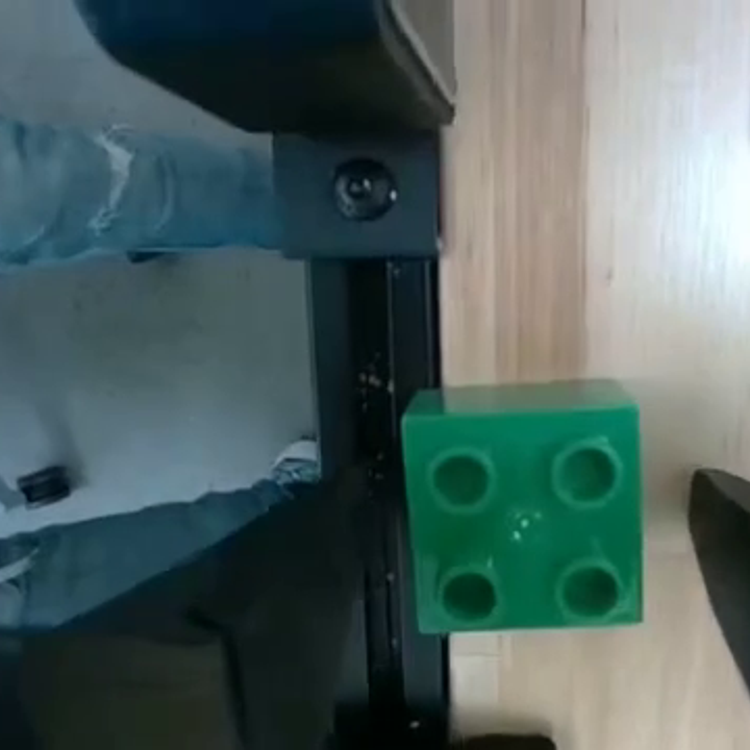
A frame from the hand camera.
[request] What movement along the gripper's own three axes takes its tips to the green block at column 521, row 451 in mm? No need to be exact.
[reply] Left by 4 mm; up by 16 mm; back by 16 mm
